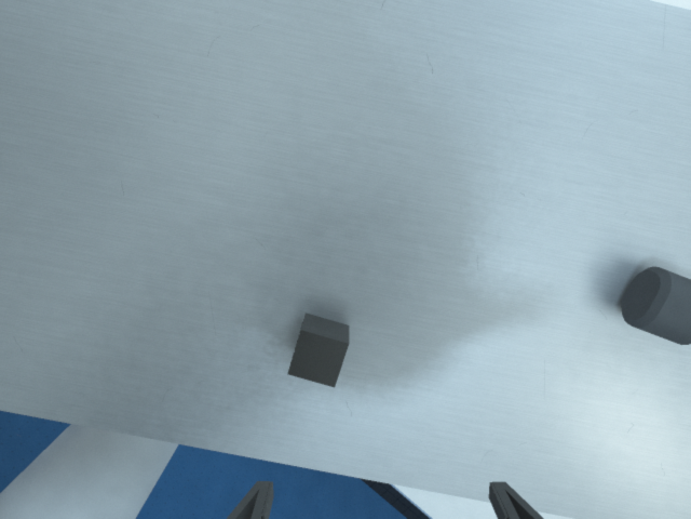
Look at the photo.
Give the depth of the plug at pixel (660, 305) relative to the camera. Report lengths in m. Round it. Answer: 0.20
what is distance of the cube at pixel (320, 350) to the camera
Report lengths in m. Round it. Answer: 0.21
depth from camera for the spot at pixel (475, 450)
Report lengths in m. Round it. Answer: 0.24
